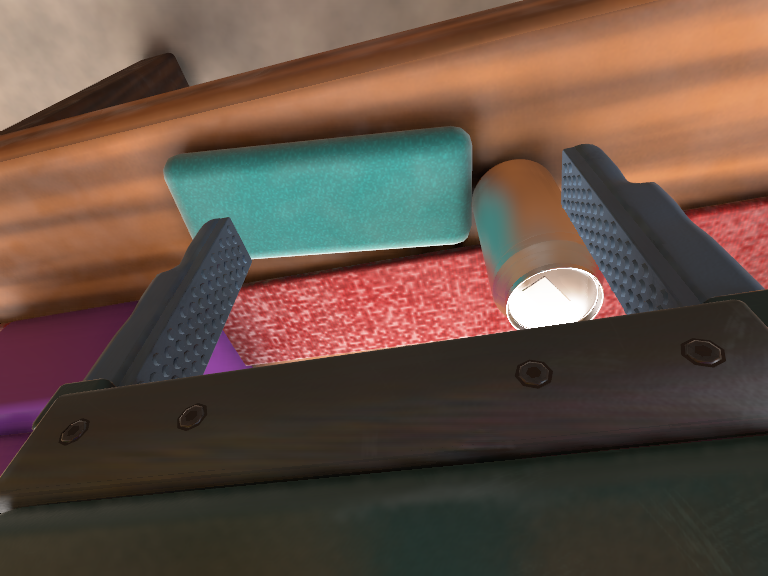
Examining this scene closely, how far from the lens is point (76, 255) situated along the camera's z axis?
1.279 feet

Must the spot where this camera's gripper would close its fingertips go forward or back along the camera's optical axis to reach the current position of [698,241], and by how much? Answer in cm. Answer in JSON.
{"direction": "back", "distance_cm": 6.1}

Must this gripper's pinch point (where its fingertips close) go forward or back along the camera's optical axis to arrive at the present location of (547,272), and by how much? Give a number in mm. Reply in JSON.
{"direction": "forward", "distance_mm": 72}

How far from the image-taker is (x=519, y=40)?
0.887ft

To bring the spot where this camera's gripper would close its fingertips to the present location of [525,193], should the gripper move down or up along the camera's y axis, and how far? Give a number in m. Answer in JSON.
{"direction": "up", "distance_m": 0.031}

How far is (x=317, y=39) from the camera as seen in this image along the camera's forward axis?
96.8 cm

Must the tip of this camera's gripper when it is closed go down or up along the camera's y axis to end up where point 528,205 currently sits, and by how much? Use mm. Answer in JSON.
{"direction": "up", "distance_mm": 21}

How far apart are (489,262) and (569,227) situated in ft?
0.15

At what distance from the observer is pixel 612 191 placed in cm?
11.0

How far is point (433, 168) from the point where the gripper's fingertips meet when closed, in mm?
157

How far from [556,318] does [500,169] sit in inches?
4.52

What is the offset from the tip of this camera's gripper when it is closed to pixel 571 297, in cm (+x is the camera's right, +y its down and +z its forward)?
(9.6, 3.2, 8.2)

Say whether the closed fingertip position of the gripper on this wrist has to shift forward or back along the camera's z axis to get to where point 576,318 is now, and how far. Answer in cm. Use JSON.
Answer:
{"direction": "forward", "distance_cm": 9.1}

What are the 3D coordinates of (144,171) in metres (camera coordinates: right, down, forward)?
(-0.182, -0.089, 0.336)

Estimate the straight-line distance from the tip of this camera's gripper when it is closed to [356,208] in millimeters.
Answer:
170

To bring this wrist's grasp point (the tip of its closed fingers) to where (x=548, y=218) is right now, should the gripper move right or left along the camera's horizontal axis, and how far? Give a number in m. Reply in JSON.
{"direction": "right", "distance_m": 0.088}

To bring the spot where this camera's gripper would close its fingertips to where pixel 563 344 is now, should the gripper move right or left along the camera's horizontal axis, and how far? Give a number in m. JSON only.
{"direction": "right", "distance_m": 0.022}

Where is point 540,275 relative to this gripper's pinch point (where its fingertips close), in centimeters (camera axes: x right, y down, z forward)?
(7.7, 2.0, 7.4)

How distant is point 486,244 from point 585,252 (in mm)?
59

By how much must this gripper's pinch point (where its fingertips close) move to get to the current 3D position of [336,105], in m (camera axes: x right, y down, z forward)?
(-0.035, -0.097, 0.148)
